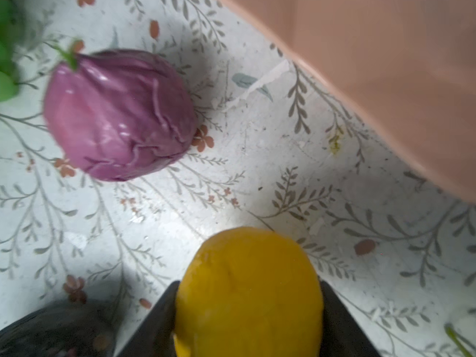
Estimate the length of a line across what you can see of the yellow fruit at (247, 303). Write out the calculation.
Real size ~ 4.5 cm
Edge pixels: (175, 303), (322, 303)
Apparent size = 322 - 175 = 147 px
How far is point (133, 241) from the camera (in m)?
0.147
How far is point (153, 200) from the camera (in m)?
0.143
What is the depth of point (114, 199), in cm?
14.7
